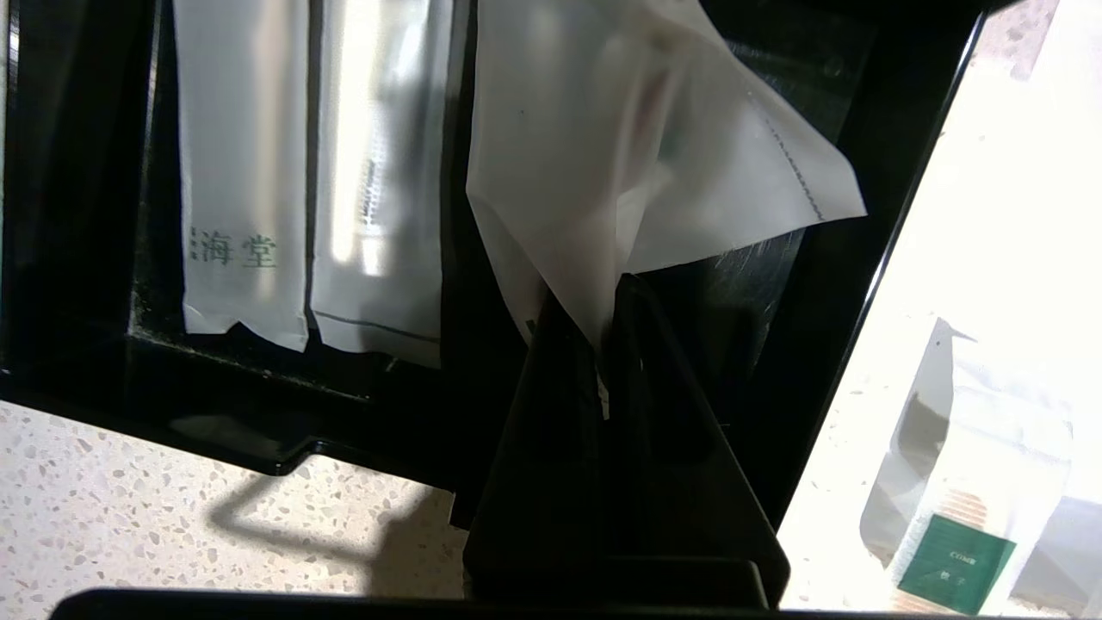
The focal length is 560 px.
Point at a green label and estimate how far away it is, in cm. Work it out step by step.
Position in the image: (962, 556)
Opposite edges: (919, 547), (993, 584)
Size in pixels = √((993 - 919)² + (584 - 547)²) = 83 px
Physical size ≈ 2.7 cm
Depth = focal length × physical size / size in pixels = 560 × 2.7 / 83 = 18.2 cm
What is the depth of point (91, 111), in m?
0.151
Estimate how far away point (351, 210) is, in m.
0.153
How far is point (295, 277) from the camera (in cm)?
15.8
